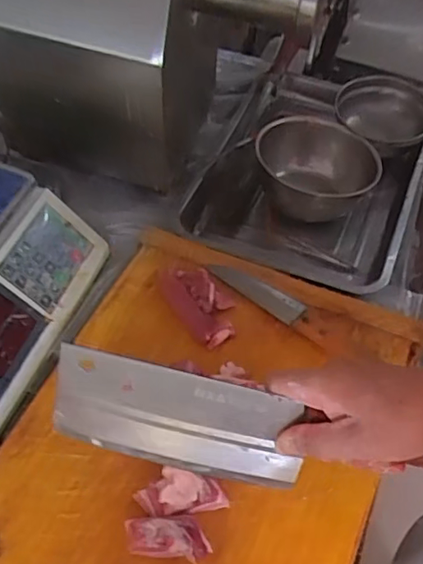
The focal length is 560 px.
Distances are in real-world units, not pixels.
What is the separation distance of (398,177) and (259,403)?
1.961ft

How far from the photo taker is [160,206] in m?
0.78

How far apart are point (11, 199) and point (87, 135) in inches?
7.01

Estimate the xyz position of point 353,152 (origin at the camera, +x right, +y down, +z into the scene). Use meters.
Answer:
(0.202, -0.180, 0.813)

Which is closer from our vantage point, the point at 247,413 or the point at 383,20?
the point at 247,413

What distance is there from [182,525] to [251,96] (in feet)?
2.27

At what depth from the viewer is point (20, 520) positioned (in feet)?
1.63

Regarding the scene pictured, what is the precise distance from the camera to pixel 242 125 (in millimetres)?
954

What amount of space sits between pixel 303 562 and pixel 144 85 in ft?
1.84

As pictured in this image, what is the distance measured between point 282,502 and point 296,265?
33.4cm

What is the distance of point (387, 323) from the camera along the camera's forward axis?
647 millimetres

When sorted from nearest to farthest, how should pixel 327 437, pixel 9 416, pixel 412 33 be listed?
pixel 327 437, pixel 9 416, pixel 412 33

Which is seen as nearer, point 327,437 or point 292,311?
point 327,437

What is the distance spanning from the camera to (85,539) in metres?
0.49

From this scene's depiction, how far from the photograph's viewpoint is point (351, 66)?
1108mm

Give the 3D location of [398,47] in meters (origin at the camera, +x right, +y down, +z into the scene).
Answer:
(0.344, -0.424, 1.079)

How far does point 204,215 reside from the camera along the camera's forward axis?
778mm

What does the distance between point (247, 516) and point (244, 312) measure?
9.31 inches

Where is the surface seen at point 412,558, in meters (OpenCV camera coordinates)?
(0.288, 0.394, 0.740)

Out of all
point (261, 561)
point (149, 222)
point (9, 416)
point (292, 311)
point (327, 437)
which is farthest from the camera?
point (149, 222)

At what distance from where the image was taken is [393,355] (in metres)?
0.62

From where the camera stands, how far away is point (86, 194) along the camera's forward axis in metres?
0.79

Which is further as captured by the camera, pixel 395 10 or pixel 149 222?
pixel 395 10
